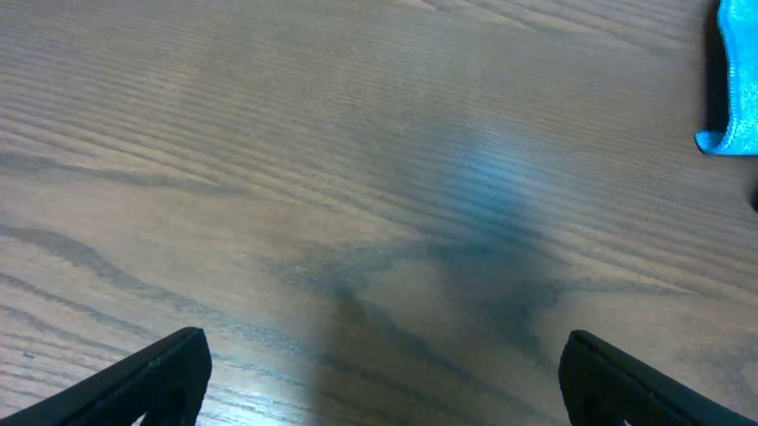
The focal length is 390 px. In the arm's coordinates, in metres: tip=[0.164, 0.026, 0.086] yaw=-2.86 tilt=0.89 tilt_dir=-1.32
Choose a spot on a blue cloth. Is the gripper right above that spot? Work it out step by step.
Blue cloth: at (736, 142)
Going straight down, the gripper lands at: (369, 370)
Gap right in the image ≈ 0.221 m
Gap up in the image ≈ 0.130 m
Image right, in the arm's axes = (cos(yaw), sin(yaw)) = (cos(-2.86), sin(-2.86)) = (-0.961, -0.278)
Image up, in the arm's axes = (-sin(yaw), cos(yaw)) = (0.278, -0.961)
Move = gap right * image right + gap up * image up = 0.221 * (-0.961, -0.278) + 0.130 * (0.278, -0.961) = (-0.176, -0.186) m
New position = tip + move = (0.164, 0.026) + (-0.176, -0.186) = (-0.012, -0.160) m
Length of the move = sqrt((-0.176)^2 + (-0.186)^2) = 0.256 m
Lined up (within 0.02 m)? 0.256 >= 0.02, so no
